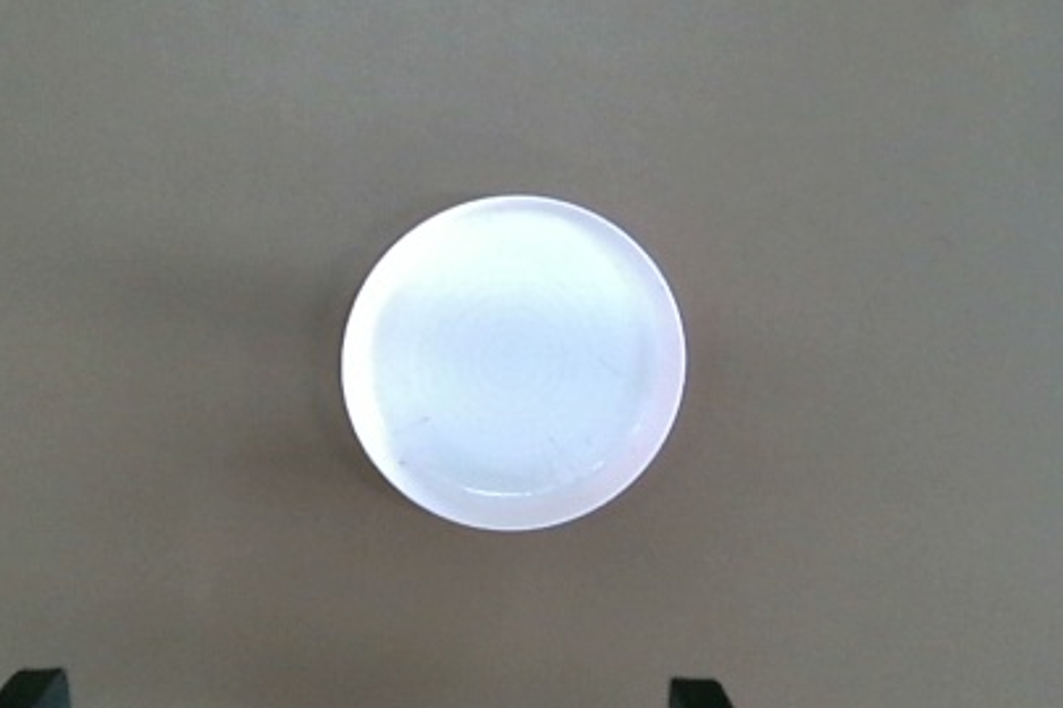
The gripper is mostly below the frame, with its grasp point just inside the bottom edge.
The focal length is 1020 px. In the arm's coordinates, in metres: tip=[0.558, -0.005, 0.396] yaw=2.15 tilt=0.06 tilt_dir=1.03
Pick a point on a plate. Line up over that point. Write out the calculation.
Plate: pixel (510, 360)
Spot straight below the gripper: (399, 318)
Error right in the image ≈ 0.062 m
Error up in the image ≈ -0.025 m
Image right, in the arm's axes = (cos(yaw), sin(yaw)) = (cos(2.15), sin(2.15)) = (-0.547, 0.837)
Image up, in the arm's axes = (-sin(yaw), cos(yaw)) = (-0.837, -0.547)
Move = error right · image right + error up · image up = 0.062 · (-0.547, 0.837) + (-0.025) · (-0.837, -0.547) = (-0.013, 0.066) m
Goal = tip + move = (0.558, -0.005) + (-0.013, 0.066) = (0.545, 0.061) m
Distance to move = √((-0.013)² + 0.066²) = 0.067 m
Already lined up (within 0.02 m)? 0.067 ≥ 0.02, so no
